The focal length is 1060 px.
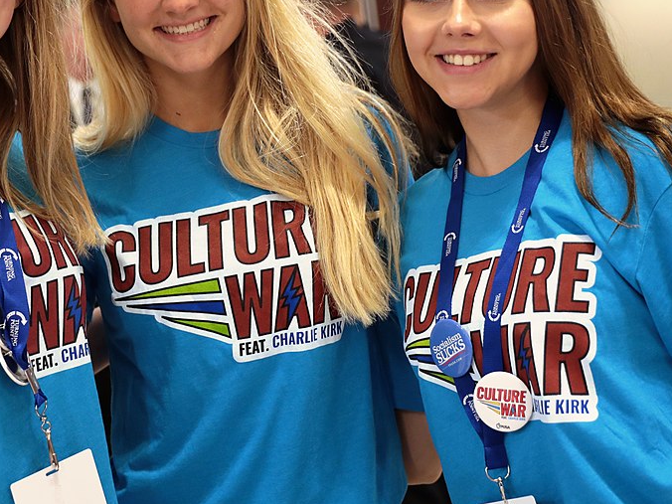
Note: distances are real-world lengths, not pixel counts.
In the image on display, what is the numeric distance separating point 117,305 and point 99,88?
38 cm

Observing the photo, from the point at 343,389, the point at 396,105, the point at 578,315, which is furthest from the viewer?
the point at 396,105

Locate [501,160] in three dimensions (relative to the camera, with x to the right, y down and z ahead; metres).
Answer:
(0.23, -0.13, 1.49)

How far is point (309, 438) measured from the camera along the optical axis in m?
1.53

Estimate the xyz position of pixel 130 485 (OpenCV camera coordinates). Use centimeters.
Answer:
(-30, 34, 155)

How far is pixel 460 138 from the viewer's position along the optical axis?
166 centimetres

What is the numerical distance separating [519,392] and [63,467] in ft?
1.93

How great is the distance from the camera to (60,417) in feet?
4.51

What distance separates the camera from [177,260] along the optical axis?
153 centimetres

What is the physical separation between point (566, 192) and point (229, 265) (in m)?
0.48

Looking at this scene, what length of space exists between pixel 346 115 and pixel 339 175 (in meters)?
0.11

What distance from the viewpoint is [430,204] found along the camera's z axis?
155 cm

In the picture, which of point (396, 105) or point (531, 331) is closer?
point (531, 331)

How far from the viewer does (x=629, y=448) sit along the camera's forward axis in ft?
4.34

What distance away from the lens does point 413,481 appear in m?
1.80

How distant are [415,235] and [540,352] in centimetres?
29

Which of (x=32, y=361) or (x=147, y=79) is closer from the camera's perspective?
(x=32, y=361)

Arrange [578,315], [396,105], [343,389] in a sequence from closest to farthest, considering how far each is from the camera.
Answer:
[578,315] < [343,389] < [396,105]

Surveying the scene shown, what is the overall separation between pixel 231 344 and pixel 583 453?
50 centimetres

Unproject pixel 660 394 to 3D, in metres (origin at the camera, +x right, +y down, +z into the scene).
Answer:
(0.40, 0.18, 1.36)

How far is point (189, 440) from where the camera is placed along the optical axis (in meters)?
1.53

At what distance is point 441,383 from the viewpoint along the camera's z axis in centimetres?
145

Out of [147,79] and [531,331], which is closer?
[531,331]
